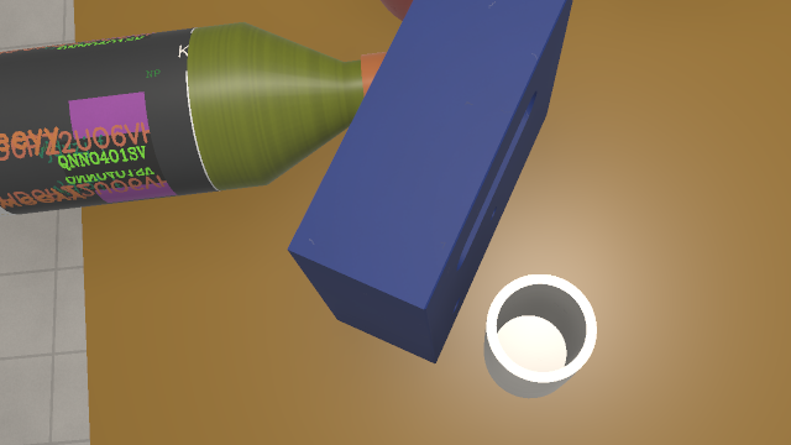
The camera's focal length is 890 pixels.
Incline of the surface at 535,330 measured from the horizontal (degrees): 0 degrees
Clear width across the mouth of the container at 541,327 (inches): 1.2 inches
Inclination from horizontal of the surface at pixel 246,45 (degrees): 35 degrees
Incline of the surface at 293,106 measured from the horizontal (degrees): 42 degrees
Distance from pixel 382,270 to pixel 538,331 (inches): 4.8 inches
